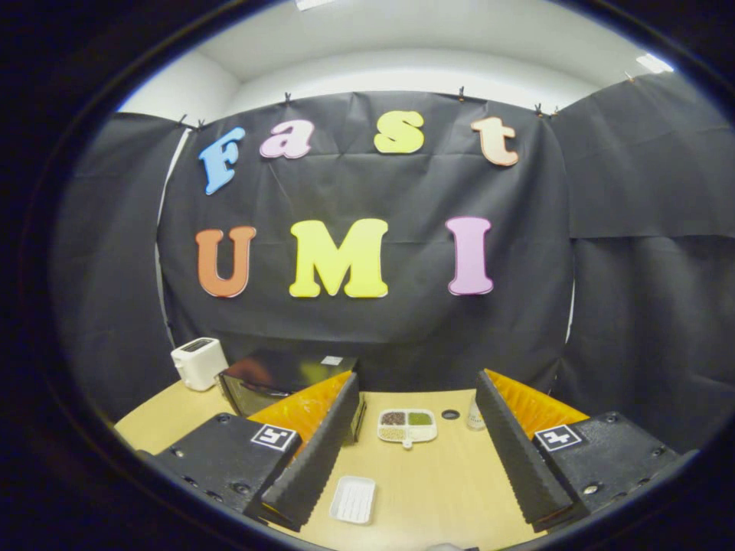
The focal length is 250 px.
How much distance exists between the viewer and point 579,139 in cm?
55.0

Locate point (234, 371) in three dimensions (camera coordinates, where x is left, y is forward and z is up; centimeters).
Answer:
(38.1, 54.9, -28.7)

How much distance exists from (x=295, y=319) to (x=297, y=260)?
0.249 metres

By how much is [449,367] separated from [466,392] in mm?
138

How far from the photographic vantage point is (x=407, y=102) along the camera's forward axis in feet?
2.595

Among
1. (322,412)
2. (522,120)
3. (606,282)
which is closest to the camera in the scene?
(322,412)

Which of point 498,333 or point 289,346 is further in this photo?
point 289,346

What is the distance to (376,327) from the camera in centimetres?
85.4

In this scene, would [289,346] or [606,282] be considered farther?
[289,346]

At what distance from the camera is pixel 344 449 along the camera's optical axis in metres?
0.469

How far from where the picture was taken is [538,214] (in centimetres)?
75.6

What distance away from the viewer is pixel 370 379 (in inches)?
33.50

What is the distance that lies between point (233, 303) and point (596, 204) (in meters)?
1.479

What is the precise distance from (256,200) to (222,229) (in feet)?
0.695

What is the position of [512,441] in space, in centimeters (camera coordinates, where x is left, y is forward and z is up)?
(-5.3, 6.4, -7.9)

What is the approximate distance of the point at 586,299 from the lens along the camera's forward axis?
0.649 metres

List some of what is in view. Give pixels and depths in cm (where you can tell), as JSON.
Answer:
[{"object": "divided food dish", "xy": [406, 427], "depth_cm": 54.1}, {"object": "toaster oven", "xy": [272, 378], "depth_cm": 53.7}, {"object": "table", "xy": [452, 489]}]

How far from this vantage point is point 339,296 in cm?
88.3
